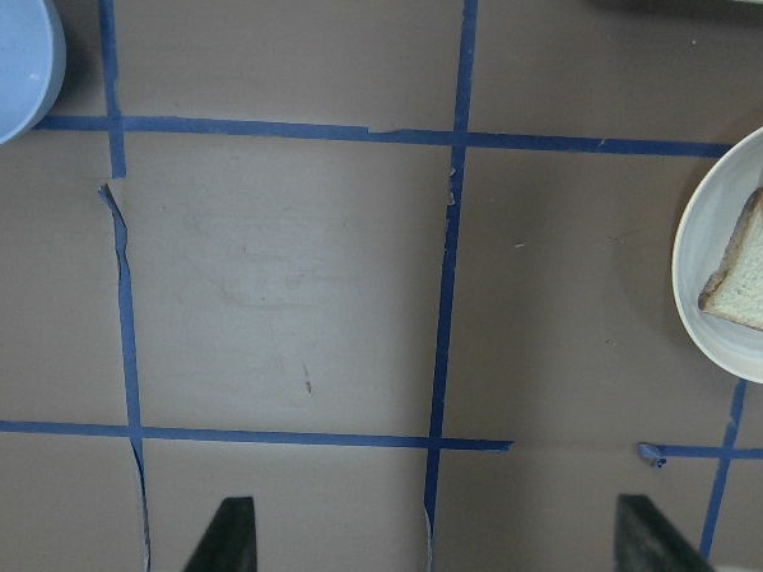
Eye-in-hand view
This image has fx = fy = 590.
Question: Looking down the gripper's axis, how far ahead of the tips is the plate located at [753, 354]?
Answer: 28.9 centimetres in the pointing direction.

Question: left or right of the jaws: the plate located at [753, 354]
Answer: Right!

